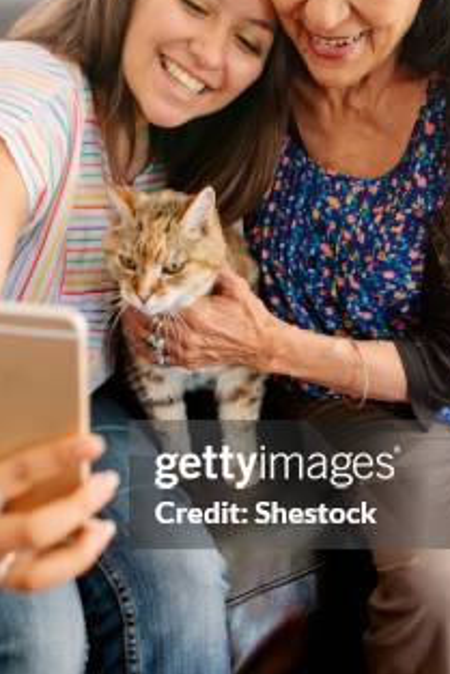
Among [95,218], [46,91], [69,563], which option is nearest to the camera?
[69,563]

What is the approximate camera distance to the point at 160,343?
1190 mm

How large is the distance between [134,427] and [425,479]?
14.3 inches

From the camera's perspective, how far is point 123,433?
1.18 meters

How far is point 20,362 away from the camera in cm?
50

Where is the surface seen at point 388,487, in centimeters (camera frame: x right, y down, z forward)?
(19, 17, 113)

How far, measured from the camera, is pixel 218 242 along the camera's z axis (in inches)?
48.0

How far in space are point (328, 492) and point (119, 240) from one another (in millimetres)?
401

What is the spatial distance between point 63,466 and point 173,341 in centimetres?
66

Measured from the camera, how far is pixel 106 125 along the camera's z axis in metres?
1.10

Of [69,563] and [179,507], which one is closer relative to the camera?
[69,563]

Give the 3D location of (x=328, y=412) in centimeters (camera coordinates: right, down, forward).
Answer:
(13, 10, 125)

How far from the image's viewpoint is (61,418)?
0.52 meters

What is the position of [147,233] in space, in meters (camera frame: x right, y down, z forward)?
(-0.09, -0.12, 1.12)

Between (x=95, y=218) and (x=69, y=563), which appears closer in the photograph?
(x=69, y=563)

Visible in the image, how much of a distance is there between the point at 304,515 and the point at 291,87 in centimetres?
54

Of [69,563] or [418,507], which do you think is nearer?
[69,563]

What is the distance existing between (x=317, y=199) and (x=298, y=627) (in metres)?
0.52

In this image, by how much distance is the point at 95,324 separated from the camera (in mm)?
1214

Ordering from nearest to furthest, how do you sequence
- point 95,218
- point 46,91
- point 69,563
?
point 69,563 < point 46,91 < point 95,218

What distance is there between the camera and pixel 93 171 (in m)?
1.12

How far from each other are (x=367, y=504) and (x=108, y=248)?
0.43 m

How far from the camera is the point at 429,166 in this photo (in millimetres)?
1153
